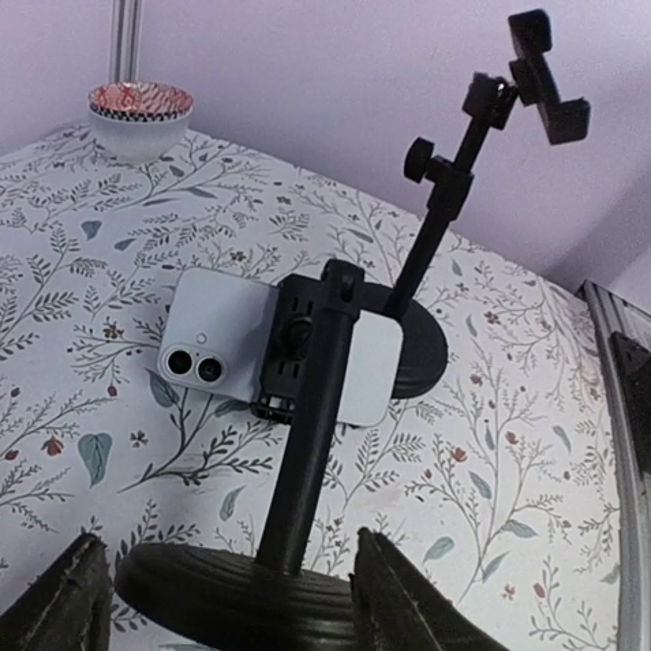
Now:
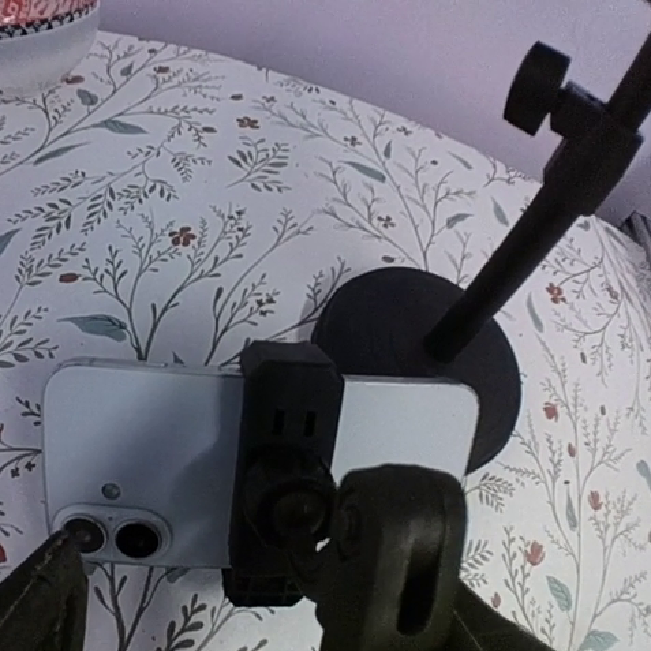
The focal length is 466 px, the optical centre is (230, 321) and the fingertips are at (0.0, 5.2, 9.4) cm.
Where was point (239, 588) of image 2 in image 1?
[263, 406]
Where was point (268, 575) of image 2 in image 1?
[281, 393]
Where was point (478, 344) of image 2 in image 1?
[413, 319]
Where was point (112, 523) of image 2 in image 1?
[198, 357]
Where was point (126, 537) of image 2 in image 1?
[204, 367]
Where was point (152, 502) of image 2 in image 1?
[222, 349]
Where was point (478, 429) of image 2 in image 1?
[403, 351]
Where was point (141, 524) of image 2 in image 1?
[214, 359]
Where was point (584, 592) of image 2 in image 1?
[503, 491]
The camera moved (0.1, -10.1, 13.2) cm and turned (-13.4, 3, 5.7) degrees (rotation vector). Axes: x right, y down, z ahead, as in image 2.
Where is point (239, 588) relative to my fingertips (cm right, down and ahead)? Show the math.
Same point in image 1: (263, 406)
Lens distortion: too large to triangulate
Depth by eye ~ 12.9 cm
Right of the camera ~ 0.3 cm
Down from the camera ~ 8.3 cm
From the fingertips = (right, down, depth) - fingertips = (0.3, 8.3, 12.9) - (0.0, 5.2, 9.4) = (0.3, 3.1, 3.5) cm
Between the fingers? no
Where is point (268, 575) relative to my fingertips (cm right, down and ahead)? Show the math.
Same point in image 1: (281, 393)
Lens distortion: too large to triangulate
Depth by eye ~ 12.6 cm
Right of the camera ~ 1.1 cm
Down from the camera ~ 7.7 cm
From the fingertips = (right, down, depth) - fingertips = (1.1, 7.7, 12.6) - (0.0, 5.2, 9.4) = (1.1, 2.5, 3.2) cm
Between the fingers? no
